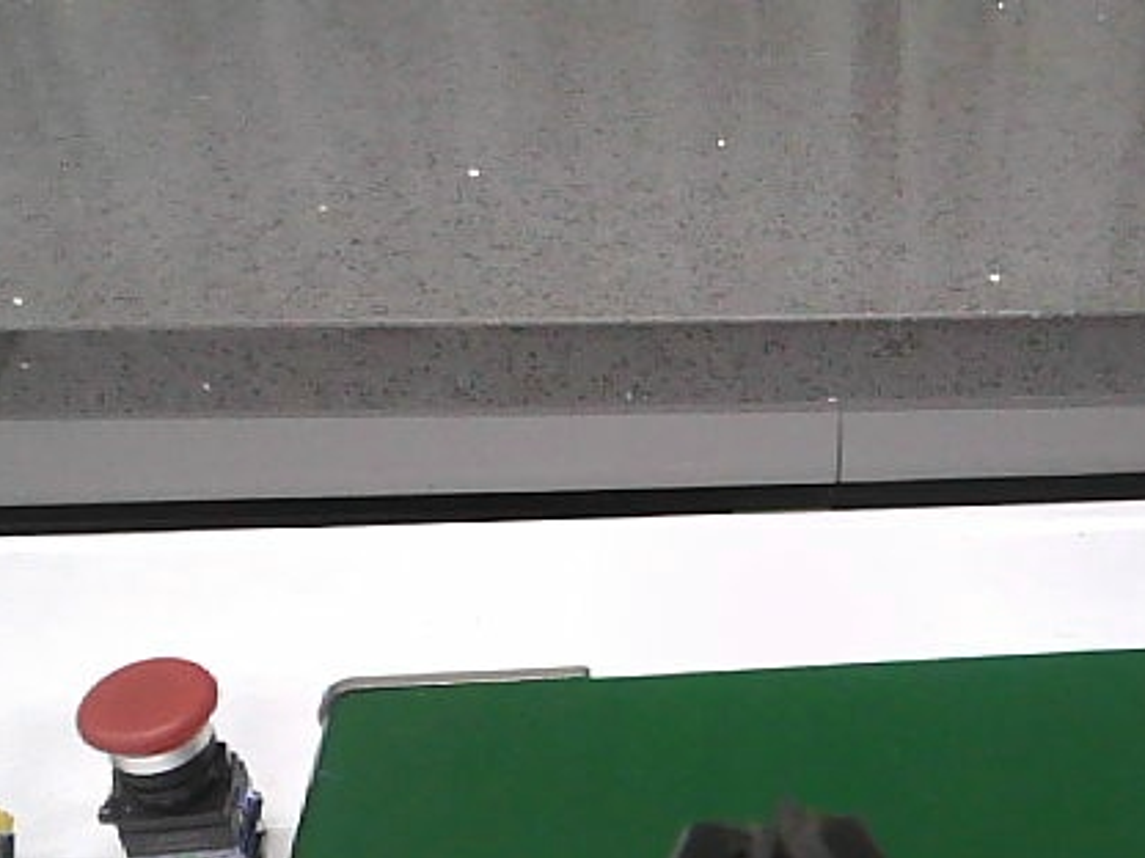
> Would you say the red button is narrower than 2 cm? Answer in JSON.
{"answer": false}
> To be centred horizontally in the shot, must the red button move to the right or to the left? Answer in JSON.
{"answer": "right"}
